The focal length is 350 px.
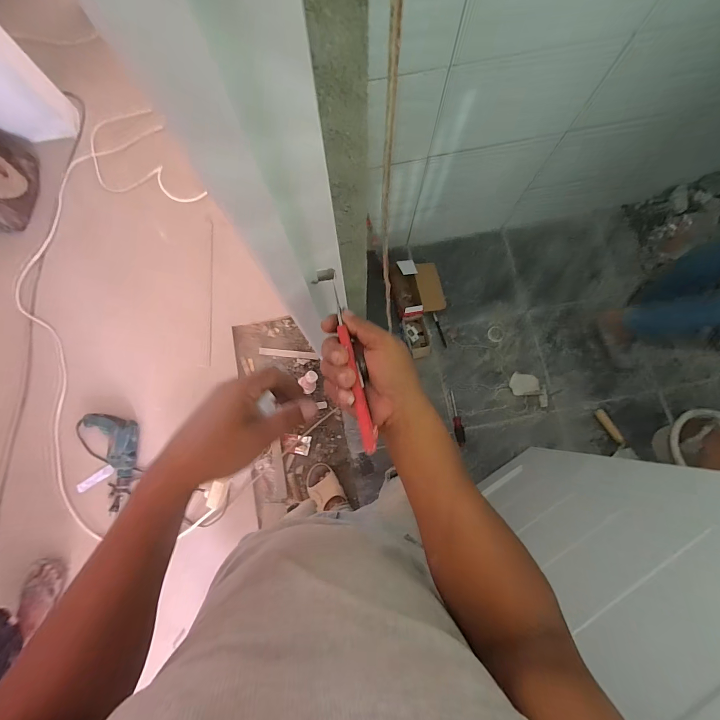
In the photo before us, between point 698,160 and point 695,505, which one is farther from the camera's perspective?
point 698,160

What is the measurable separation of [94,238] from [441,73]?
4.683 feet

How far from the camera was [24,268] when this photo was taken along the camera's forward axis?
1.37m

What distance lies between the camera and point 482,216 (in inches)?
50.16

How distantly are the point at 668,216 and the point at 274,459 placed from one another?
1.77 meters

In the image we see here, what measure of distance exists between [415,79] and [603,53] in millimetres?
459

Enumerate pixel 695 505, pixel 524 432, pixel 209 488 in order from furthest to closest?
pixel 524 432, pixel 209 488, pixel 695 505

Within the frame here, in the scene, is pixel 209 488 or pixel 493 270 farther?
pixel 493 270

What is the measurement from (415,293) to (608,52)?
78.0 centimetres

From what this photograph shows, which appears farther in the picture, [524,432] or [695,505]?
[524,432]

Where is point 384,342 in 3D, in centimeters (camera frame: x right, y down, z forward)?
(2.3, -1.6, 32.7)

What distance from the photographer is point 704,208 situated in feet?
4.46

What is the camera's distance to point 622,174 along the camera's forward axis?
4.202 ft

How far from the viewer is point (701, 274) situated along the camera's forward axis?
1158 mm

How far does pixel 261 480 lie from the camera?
1231mm

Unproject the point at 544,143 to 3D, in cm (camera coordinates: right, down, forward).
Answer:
(54.8, -64.3, 102.7)

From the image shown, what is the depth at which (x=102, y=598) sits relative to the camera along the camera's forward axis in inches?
10.50

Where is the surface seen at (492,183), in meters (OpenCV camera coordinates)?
(0.453, -0.604, 1.182)

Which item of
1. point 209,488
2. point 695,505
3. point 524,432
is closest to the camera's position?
point 695,505

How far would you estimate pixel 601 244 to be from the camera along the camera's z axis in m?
1.38

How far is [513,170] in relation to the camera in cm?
112.4

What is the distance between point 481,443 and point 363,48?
125.3cm

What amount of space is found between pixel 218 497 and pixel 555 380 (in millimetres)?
1286
